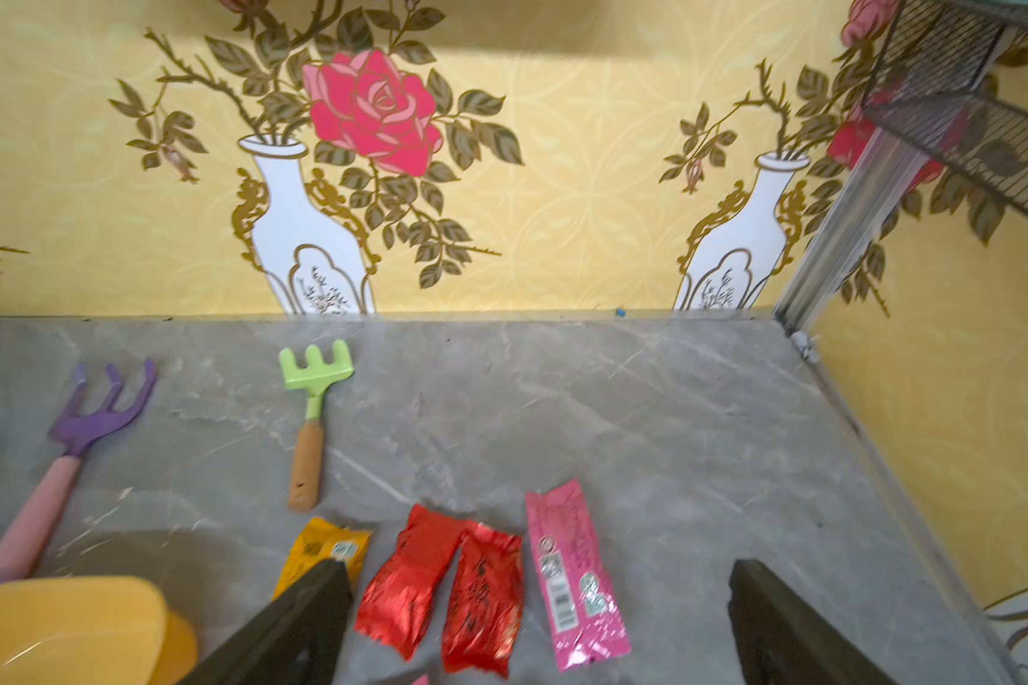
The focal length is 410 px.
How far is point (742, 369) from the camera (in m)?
0.523
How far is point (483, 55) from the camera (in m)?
0.384
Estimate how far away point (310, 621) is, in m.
0.079
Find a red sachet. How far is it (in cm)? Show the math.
Pixel: (393, 619)
Opposite edges: (379, 570), (434, 590)
Size in pixels = sqrt((434 - 379)**2 + (590 - 570)**2) = 59 px
True size ~ 4.7 cm
Distance = focal length * true size / size in pixels = 410 * 4.7 / 59 = 32.7 cm
